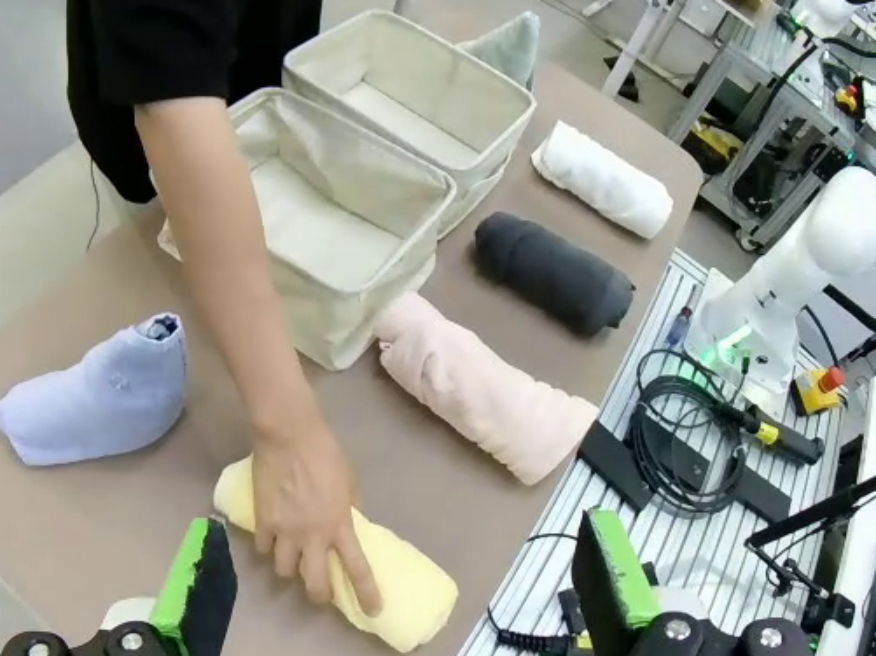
**From the image, estimate how long the pink towel near <513, 413> really is.
(A) 520mm
(B) 239mm
(C) 1133mm**
(B)

**Any idea how wide the pink towel near <513, 413> is?
(A) 232mm
(B) 140mm
(C) 51mm
(D) 84mm**
(D)

**Which sits further from the lens, the yellow towel near <418, 592> or the pink towel near <513, 413>?
(A) the pink towel
(B) the yellow towel**
(A)

